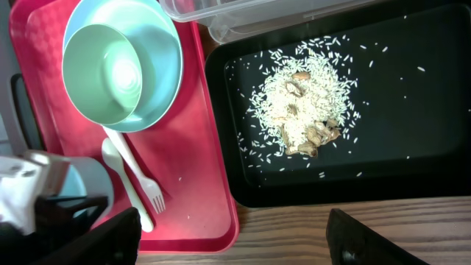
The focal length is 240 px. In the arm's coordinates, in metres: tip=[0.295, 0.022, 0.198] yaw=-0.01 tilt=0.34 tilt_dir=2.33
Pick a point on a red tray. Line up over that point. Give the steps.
Red tray: pixel (206, 169)
Going straight down, the gripper lands at: (274, 131)
Gap right in the image ≈ -0.090 m
Gap up in the image ≈ -0.059 m
Image right, in the arm's axes = (cos(yaw), sin(yaw)) = (cos(-0.01), sin(-0.01)) = (1.000, -0.010)
Image up, in the arm's axes = (-sin(yaw), cos(yaw)) = (0.010, 1.000)
Move = gap right * image right + gap up * image up = -0.090 * (1.000, -0.010) + (-0.059) * (0.010, 1.000) = (-0.091, -0.058) m
Goal = tip + move = (0.295, 0.022) + (-0.091, -0.058) = (0.204, -0.036) m
Length of the move = sqrt((-0.091)^2 + (-0.058)^2) = 0.108 m
Lined up already (within 0.02 m)? 0.108 >= 0.02, so no
